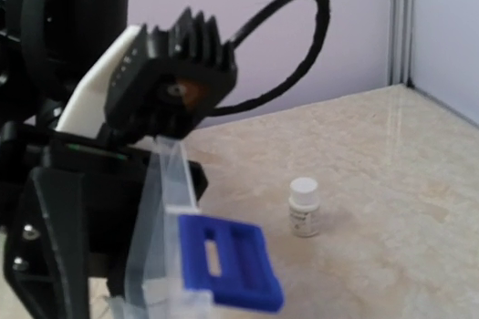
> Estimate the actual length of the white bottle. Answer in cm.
About 6.4 centimeters
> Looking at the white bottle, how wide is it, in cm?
About 3.2 centimeters
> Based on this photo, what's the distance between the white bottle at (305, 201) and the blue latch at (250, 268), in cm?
About 39.9 centimeters
